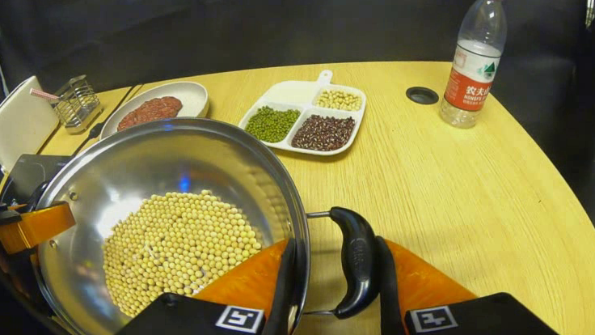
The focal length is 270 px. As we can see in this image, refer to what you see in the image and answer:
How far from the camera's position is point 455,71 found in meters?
0.275

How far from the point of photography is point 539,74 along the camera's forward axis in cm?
40.8

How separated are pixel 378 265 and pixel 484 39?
30.9cm

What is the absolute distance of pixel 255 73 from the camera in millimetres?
496

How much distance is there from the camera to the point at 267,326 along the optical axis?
7.4 centimetres

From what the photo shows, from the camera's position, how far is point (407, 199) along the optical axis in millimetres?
252

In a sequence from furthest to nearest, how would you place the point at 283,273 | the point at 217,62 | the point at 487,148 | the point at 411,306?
the point at 217,62
the point at 487,148
the point at 283,273
the point at 411,306

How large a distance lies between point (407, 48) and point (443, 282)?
1.776 feet

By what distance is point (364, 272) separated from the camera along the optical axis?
0.372 feet

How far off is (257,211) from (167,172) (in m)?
0.113

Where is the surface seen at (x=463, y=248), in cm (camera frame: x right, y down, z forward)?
(15.2, 9.5, 20.0)

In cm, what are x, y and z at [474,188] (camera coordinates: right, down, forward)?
(19.7, 3.5, 24.4)

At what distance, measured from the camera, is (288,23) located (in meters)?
0.448

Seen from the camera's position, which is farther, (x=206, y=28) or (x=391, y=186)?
(x=206, y=28)

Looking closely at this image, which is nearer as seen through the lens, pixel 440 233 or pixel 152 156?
pixel 440 233

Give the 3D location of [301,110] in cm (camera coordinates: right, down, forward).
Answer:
(0.4, -9.3, 36.6)

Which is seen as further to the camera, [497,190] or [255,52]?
[255,52]

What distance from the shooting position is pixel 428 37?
43.8 cm

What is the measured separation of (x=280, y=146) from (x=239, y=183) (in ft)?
0.343

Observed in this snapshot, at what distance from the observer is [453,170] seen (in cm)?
26.9

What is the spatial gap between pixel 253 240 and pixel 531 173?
0.343m

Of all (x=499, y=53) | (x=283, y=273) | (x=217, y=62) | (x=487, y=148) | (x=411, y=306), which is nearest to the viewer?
(x=411, y=306)

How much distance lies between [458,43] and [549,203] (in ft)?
0.872
